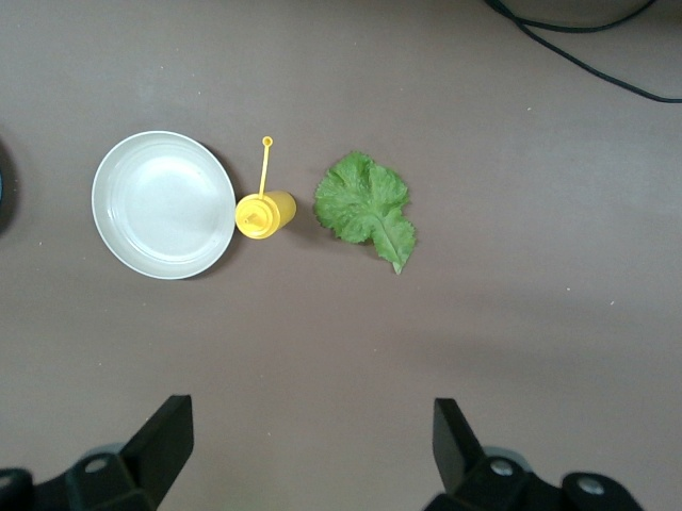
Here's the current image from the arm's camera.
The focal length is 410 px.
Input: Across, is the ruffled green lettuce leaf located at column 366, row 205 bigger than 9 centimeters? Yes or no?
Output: yes
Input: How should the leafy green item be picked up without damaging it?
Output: Grip it lightly by its thick pale stem end so the soft leaf doesn't tear or bruise.
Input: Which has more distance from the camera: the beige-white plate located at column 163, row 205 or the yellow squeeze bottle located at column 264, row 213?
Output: the beige-white plate
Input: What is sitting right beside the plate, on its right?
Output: A small yellow squeeze bottle with an attached cap is right next to the plate.
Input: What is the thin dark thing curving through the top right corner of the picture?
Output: A black cable
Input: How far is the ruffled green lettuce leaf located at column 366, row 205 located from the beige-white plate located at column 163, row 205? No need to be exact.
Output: around 28 centimeters
